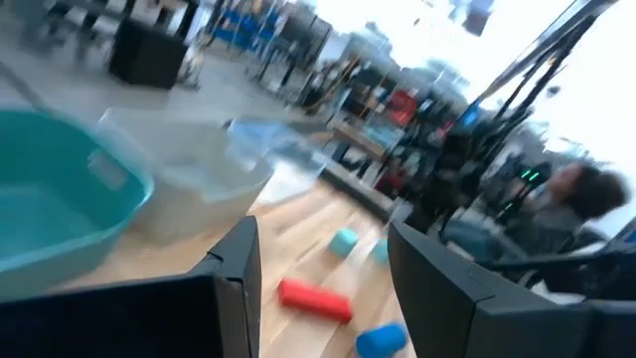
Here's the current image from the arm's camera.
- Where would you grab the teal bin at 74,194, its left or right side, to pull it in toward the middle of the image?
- Right.
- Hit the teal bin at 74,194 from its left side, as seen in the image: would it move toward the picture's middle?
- Yes.
